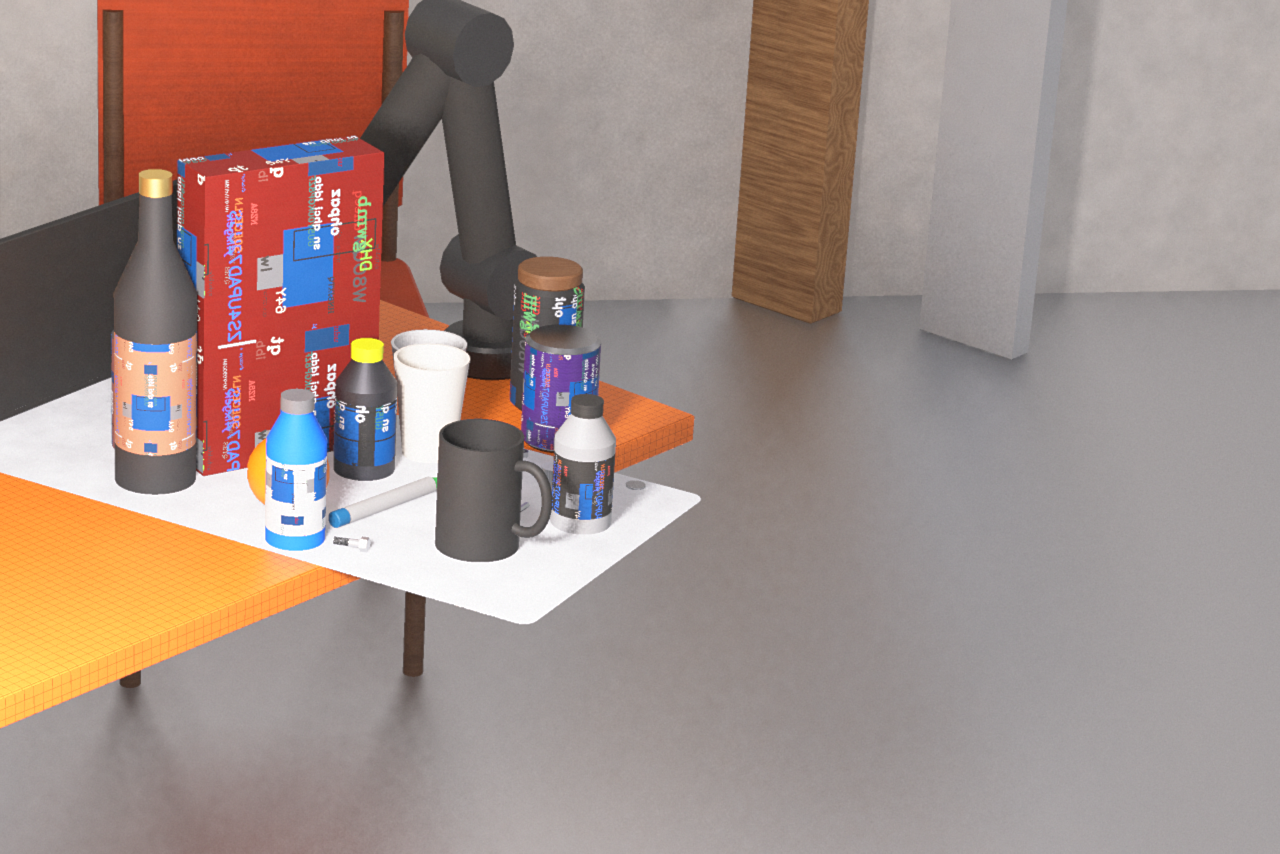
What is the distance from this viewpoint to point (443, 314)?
5.653m

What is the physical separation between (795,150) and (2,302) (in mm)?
2744

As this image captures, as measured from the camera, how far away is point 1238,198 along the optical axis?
5.942m

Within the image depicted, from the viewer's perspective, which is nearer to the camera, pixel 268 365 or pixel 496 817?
pixel 268 365

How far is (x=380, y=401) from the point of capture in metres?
3.034

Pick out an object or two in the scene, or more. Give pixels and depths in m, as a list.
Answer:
- bottle [155, 354]: 2.950 m
- marker [382, 501]: 2.989 m

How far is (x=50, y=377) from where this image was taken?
10.417 feet

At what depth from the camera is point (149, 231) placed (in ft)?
9.606

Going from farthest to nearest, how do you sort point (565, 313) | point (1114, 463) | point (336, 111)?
1. point (1114, 463)
2. point (336, 111)
3. point (565, 313)

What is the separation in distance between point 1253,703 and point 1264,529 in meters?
0.610

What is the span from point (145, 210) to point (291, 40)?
4.949ft

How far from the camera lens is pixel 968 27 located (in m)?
5.478

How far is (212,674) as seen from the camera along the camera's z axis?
14.232ft

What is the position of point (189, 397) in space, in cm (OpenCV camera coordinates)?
(-41.8, -2.7, 298.8)

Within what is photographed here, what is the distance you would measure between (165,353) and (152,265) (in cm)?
8.2

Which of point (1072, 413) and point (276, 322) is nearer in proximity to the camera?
point (276, 322)

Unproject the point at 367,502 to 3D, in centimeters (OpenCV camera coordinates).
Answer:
(-25.2, 7.0, 297.8)

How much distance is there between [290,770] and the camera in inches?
161.64
